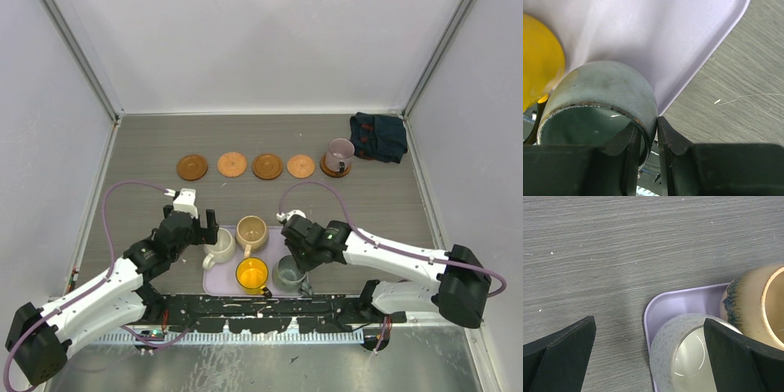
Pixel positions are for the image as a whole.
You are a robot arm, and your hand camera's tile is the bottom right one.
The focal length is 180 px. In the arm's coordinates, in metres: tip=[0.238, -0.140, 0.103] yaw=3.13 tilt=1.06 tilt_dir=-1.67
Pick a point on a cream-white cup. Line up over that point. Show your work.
Cream-white cup: at (675, 341)
Going straight down, the gripper lands at: (639, 324)
Gap right in the picture ≈ 0.023 m
Gap up in the picture ≈ -0.017 m
Picture right, in the arm's axes = (cos(yaw), sin(yaw)) = (cos(3.13), sin(3.13)) = (-1.000, 0.012)
Picture up, in the arm's axes = (-sin(yaw), cos(yaw)) = (-0.012, -1.000)
Move = gap right × picture right + gap up × picture up = 0.023 × (-1.000, 0.012) + (-0.017) × (-0.012, -1.000) = (-0.023, 0.017) m
Target = tip + move = (0.238, -0.140) + (-0.023, 0.017) = (0.215, -0.123) m
Distance to move = √((-0.023)² + 0.017²) = 0.029 m
Lined up before moving (within 0.02 m)? 0.029 ≥ 0.02, so no
